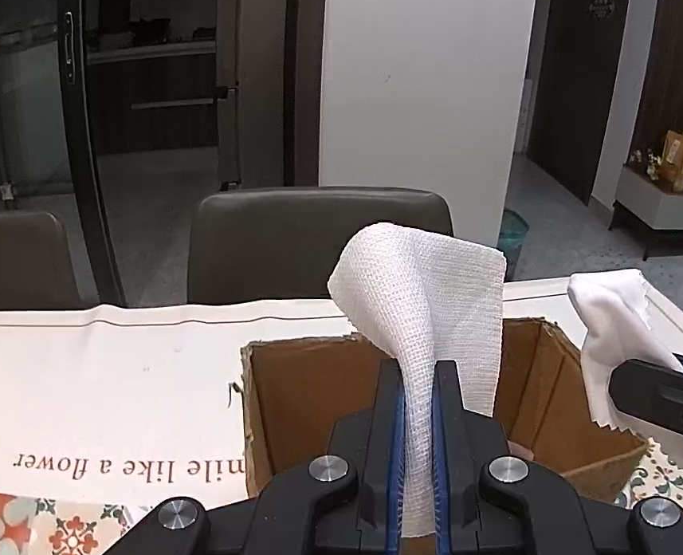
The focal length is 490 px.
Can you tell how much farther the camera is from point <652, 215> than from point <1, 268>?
About 146 cm

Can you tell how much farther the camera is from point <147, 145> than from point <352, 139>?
About 183 cm

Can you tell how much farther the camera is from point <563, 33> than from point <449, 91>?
About 153 cm

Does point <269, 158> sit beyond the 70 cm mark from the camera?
Yes

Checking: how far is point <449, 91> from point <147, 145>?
About 255 cm

